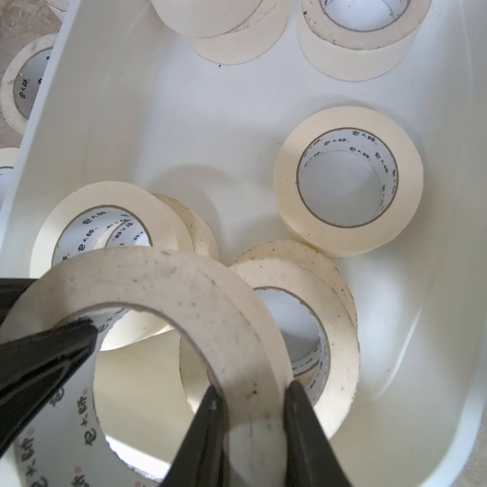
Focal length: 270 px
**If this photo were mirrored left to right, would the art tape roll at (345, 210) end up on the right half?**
No

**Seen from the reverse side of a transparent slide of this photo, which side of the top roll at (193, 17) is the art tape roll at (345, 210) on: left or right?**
Left

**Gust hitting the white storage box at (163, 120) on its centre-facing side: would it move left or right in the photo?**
Left

